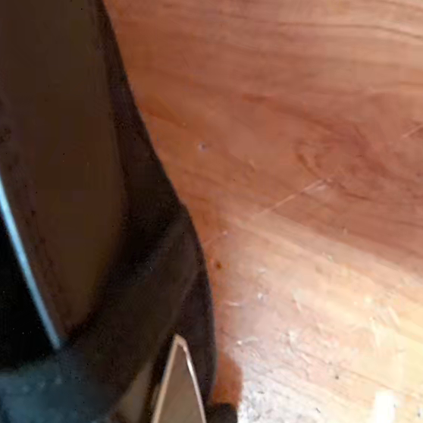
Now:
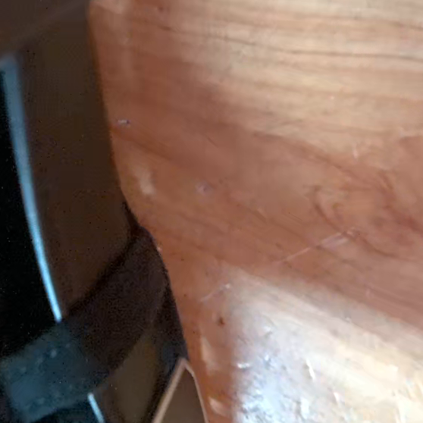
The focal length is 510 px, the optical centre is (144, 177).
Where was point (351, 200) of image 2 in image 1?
[329, 151]
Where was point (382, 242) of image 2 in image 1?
[356, 186]
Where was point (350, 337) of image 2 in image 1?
[331, 272]
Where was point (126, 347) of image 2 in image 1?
moved
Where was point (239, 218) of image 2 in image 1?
[233, 171]
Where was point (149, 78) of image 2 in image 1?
[153, 49]
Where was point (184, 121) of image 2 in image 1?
[184, 87]
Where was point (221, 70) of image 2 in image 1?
[217, 41]
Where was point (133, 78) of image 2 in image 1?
[139, 50]
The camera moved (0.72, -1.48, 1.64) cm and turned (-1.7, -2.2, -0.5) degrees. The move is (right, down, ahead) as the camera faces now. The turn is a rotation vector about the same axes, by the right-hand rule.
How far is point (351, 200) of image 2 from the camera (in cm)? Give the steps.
Same point in image 1: (329, 151)
Lens distortion: small
Without the rotation = (329, 151) rotated by (1.7, 2.2, 0.5) degrees = (352, 137)
Shift in y = 137 − 200 = -63 px
Pixels from centre = 137 − 177 = -40 px
Depth = (focal length × move down − pixels from centre × move ahead) ÷ shift = (510 × (-1.48) − (-40) × 1.64) ÷ (-63) = (-754.8 − (-65.6)) ÷ (-63) = -689.2 ÷ (-63) = 10.9 cm
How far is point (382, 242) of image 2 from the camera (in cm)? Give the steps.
Same point in image 1: (356, 186)
Lens distortion: small, but non-square pixels can throw off triangulation
Estimated depth ≈ 11.5 cm
